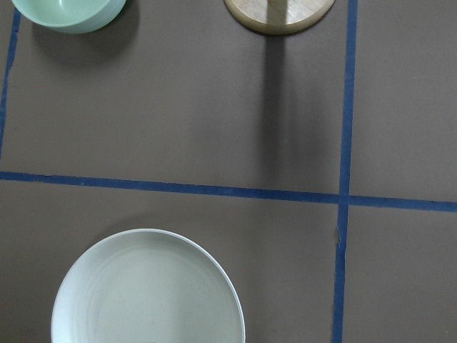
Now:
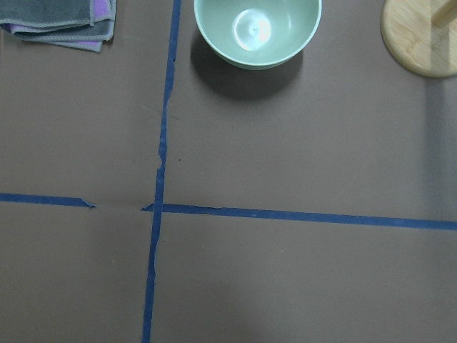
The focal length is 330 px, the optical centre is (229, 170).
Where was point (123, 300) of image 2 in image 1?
out of view
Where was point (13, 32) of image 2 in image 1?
out of view
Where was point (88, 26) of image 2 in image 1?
out of view
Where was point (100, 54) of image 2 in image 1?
out of view
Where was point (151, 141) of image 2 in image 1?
out of view
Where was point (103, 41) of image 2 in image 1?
out of view
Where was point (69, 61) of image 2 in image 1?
out of view
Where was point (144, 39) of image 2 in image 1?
out of view
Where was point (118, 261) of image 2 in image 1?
out of view
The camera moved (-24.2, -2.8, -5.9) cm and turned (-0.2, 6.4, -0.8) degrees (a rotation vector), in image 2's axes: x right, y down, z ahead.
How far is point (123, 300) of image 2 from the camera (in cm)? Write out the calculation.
Same point in image 1: out of view, so can't triangulate
Depth by eye ≈ 37.4 cm
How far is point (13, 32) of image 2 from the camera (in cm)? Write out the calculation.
Same point in image 1: out of view, so can't triangulate
Depth by eye ≈ 38.0 cm
